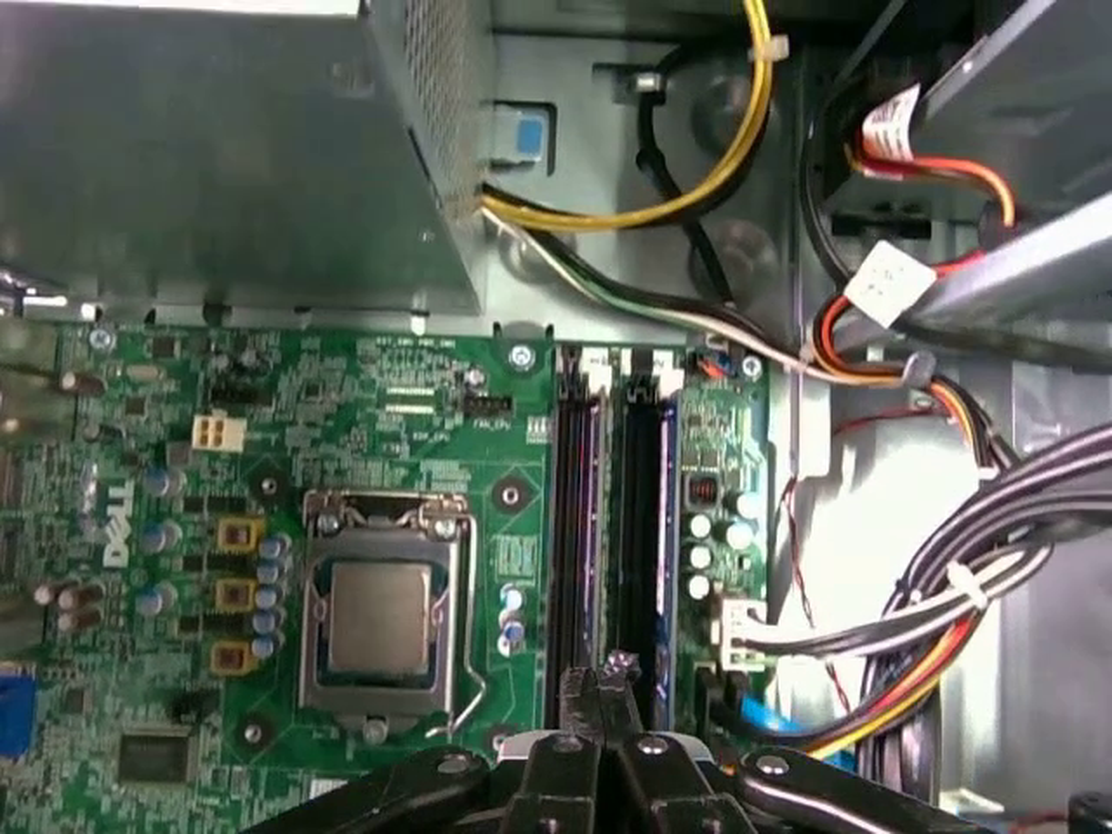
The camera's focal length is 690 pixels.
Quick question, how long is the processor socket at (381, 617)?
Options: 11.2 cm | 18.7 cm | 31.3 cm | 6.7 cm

6.7 cm

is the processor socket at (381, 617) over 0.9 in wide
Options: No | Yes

Yes

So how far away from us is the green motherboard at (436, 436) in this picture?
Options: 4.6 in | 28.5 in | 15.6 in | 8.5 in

8.5 in

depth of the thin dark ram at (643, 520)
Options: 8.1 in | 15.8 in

8.1 in

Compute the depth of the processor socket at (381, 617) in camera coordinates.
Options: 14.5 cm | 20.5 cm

20.5 cm

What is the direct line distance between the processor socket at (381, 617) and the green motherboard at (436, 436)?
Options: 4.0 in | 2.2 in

2.2 in

